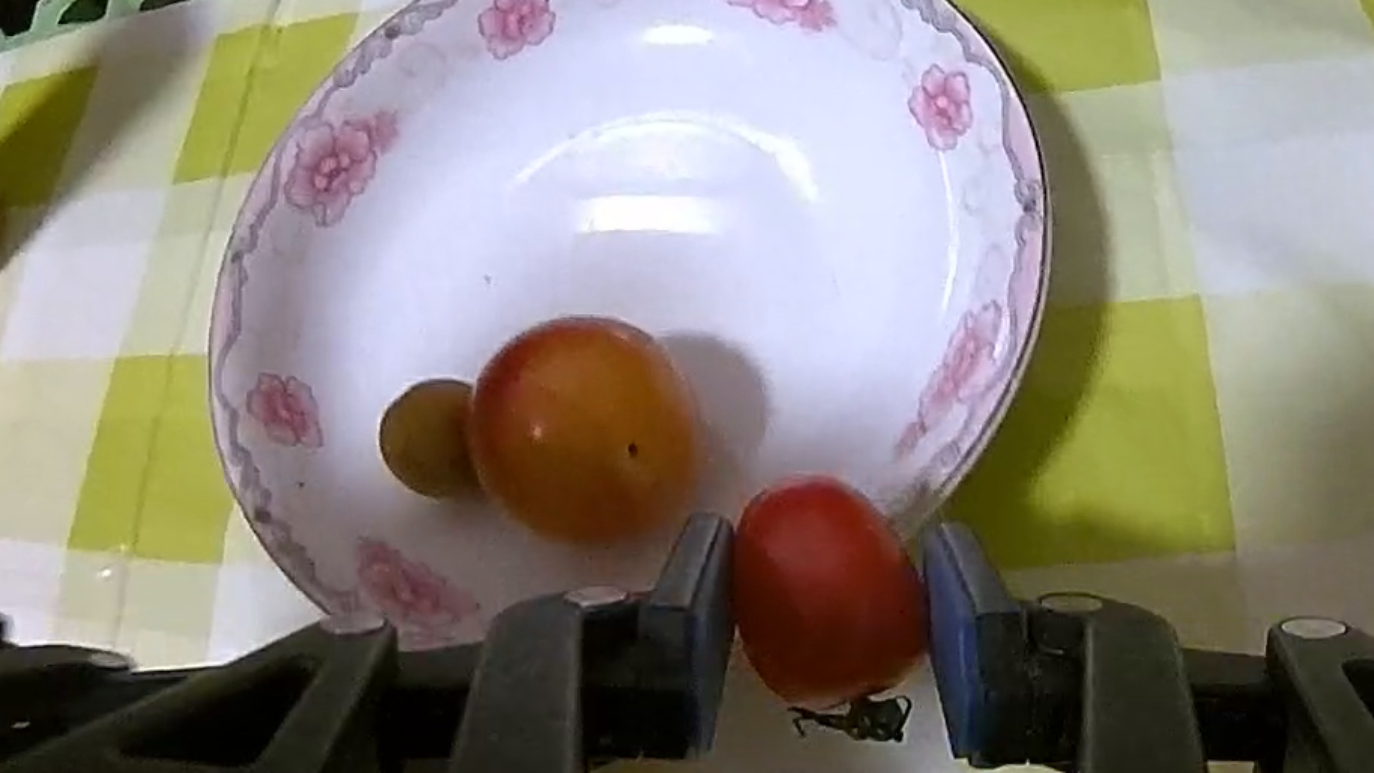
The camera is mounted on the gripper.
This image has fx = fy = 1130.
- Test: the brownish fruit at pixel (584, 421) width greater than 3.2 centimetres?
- Yes
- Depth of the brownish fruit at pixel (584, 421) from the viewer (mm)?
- Roughly 196 millimetres.
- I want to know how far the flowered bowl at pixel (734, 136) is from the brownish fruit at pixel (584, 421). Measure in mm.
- That's roughly 94 millimetres.
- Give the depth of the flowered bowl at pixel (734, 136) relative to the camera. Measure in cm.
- 26.5 centimetres.
